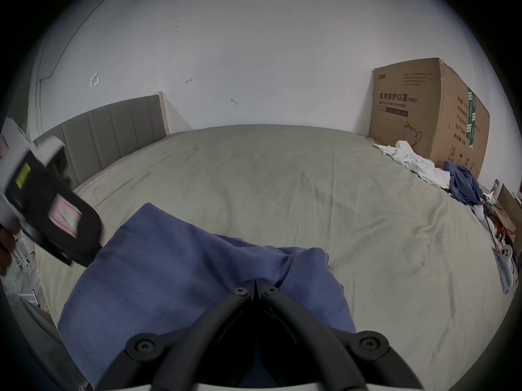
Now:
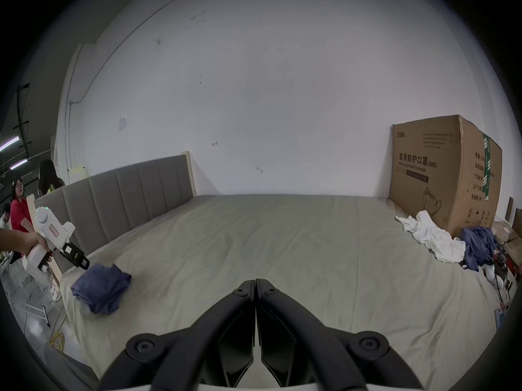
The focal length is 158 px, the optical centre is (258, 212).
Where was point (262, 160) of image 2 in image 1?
[237, 92]
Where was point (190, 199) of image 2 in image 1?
[162, 137]
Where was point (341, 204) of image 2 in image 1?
[317, 131]
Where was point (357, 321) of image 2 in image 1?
[338, 199]
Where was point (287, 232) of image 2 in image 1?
[257, 141]
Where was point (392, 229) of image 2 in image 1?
[370, 150]
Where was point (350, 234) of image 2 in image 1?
[325, 145]
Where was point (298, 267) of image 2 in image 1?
[266, 158]
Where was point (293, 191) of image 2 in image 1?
[269, 122]
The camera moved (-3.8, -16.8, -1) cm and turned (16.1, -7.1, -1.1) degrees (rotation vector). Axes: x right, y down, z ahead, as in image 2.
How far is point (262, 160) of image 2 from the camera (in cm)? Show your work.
Match in image 1: (237, 92)
Lens distortion: too large to triangulate
Depth ≈ 104.4 cm
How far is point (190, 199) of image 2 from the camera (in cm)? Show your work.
Match in image 1: (162, 137)
Lens distortion: too large to triangulate
Depth ≈ 120.7 cm
